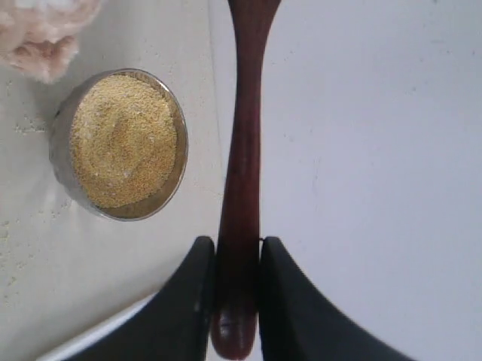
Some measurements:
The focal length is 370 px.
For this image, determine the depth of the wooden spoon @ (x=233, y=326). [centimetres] 10.1 centimetres, roughly.
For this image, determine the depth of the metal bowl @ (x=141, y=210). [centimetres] 36.3 centimetres, roughly.
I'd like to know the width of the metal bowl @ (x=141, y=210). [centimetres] Something like 13.4 centimetres.
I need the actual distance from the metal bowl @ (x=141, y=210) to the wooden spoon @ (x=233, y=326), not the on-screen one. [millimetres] It comes to 278 millimetres.
